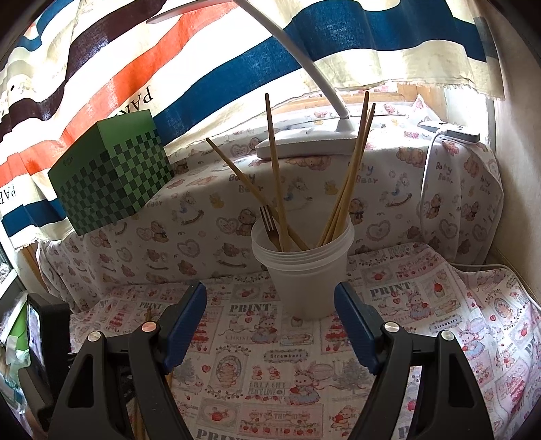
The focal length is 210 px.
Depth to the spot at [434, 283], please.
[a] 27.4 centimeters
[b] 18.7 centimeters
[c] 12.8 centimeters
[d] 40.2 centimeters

[b]

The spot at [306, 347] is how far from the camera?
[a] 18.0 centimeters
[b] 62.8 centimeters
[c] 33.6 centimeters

[a]

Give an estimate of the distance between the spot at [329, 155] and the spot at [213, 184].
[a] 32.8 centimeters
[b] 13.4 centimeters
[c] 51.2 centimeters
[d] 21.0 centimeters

[b]

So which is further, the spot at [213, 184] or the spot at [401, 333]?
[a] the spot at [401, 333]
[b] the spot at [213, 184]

[b]

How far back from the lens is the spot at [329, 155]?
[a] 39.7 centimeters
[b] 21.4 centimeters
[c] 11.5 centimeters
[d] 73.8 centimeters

[b]

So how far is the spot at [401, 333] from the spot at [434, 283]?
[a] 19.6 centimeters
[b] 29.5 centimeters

[a]

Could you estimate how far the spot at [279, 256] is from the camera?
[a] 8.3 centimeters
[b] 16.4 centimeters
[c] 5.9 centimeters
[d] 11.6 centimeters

[b]

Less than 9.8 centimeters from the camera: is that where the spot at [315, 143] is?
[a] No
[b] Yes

[a]

